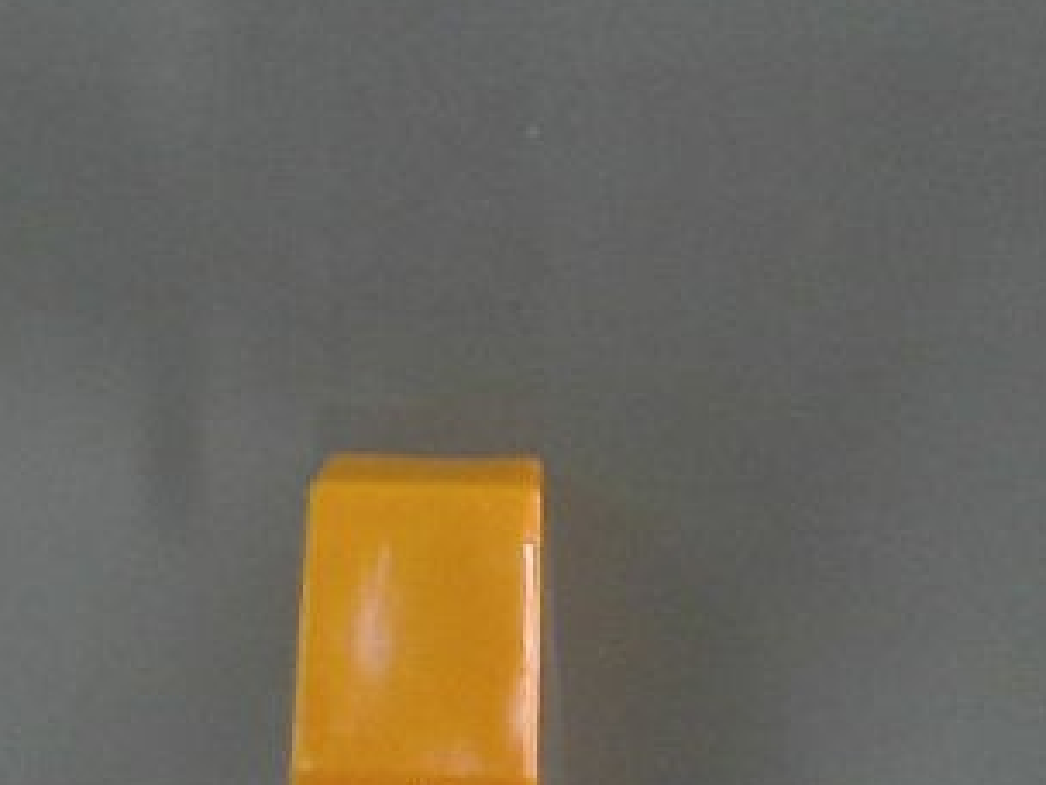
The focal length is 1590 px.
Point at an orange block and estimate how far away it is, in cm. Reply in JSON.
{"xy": [424, 545], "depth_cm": 21.0}
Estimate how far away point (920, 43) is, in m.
0.22
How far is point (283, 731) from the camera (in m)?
0.23
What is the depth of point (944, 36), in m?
0.22
